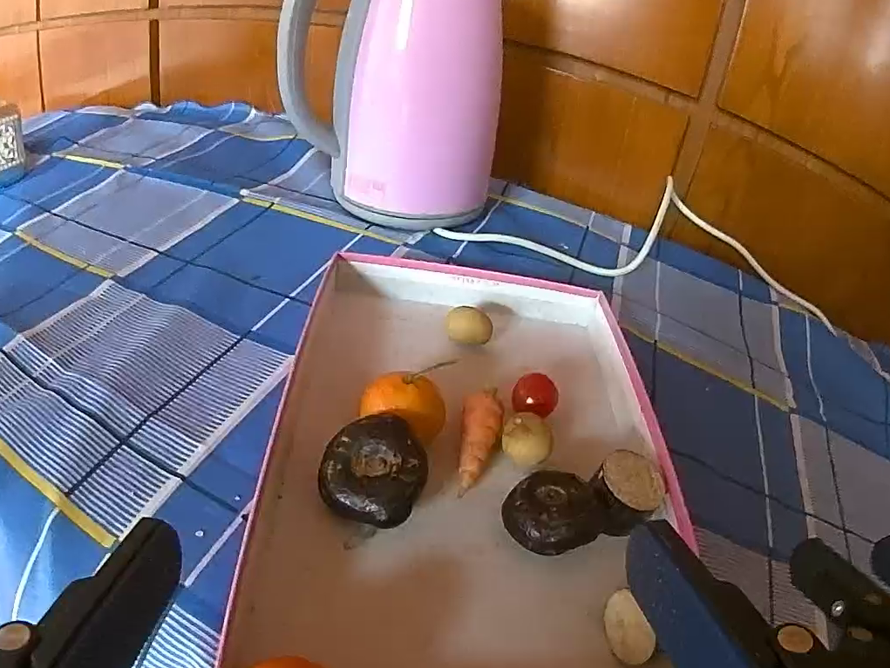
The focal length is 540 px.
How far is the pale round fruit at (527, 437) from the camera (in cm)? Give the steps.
Actual size ≈ 2.7 cm
Opposite edges: (521, 467), (533, 413)
Apparent size = √((533 − 521)² + (467 − 413)²) = 55 px
Distance from the camera = focal length × actual size / apparent size = 540 × 2.7 / 55 = 26.5 cm
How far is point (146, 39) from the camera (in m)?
0.649
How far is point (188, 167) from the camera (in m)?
0.515
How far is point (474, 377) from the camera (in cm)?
30.8
